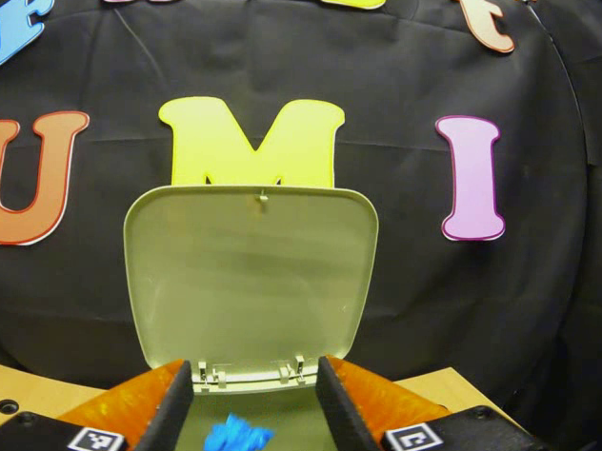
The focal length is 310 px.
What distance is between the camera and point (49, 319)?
0.406 m

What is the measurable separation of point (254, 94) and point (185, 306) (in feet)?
1.485

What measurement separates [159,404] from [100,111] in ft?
1.820

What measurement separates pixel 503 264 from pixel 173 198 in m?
0.738

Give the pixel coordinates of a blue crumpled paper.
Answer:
(236, 441)

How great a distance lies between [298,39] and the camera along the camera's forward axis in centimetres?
49.9

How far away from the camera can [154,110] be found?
461mm

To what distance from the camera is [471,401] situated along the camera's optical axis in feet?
1.536

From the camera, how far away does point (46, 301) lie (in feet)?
1.327

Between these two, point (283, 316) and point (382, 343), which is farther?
point (382, 343)

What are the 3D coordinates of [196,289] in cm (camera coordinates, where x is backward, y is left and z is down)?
(-19.7, 7.2, 5.1)

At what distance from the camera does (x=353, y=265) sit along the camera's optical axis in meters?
0.217

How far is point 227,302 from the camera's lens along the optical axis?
0.206m

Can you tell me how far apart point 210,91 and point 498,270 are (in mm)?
763

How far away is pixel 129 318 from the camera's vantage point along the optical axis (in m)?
0.465

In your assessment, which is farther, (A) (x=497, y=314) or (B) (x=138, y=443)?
(A) (x=497, y=314)

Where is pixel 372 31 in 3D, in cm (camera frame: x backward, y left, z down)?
(-51.9, -17.2, -47.1)

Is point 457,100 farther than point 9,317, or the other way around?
point 457,100
